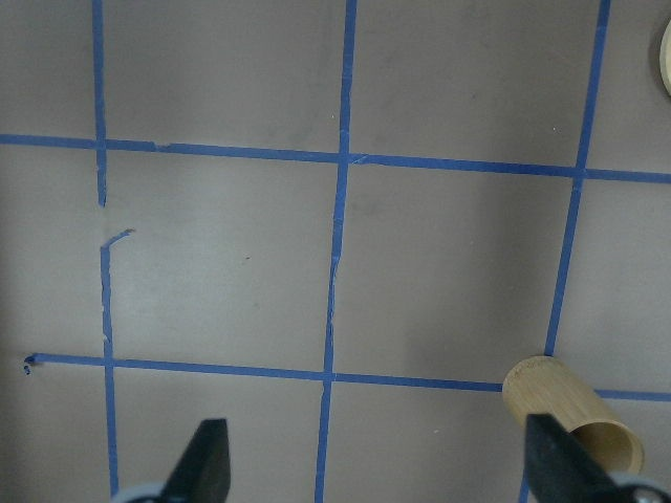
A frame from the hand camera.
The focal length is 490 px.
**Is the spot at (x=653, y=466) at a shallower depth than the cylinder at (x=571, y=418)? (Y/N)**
N.

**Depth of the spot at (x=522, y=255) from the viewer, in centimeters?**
50.7

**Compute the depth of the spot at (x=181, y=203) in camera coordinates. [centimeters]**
50.2

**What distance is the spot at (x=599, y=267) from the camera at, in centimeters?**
50.8

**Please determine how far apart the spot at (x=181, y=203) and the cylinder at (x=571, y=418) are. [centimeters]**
41.8

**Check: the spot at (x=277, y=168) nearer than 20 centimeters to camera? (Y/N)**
N.

